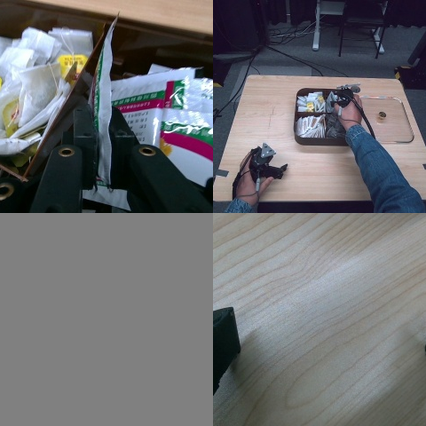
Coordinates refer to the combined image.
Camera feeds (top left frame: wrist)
The sachet at (104, 89) appears at a camera distance of 3.4 in.
Measured point to point, the surface at (81, 82) and the sachet at (104, 89) are 2.2 in apart.
Seen from the camera, the surface at (6, 201) lies at a depth of 1.9 in.
Of the surface at (81, 82) and the surface at (172, 153), the one in front from the camera's view is the surface at (172, 153).
Of the surface at (153, 99) and the surface at (72, 54), the camera is farther from the surface at (72, 54).
Along the camera's viewing axis, the surface at (105, 25) is 5.9 in out.
The distance of the surface at (72, 54) from the surface at (153, 99) is about 3.1 in.
